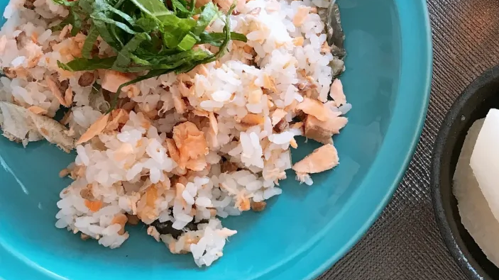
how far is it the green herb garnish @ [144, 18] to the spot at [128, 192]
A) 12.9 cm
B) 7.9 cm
B
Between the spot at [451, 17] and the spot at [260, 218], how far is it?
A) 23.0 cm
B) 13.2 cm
B
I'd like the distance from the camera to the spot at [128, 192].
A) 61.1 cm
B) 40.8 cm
B
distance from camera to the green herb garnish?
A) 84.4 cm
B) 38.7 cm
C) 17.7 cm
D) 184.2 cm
B
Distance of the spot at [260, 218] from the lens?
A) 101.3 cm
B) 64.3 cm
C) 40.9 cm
C
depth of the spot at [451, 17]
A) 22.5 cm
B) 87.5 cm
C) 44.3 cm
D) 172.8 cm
C
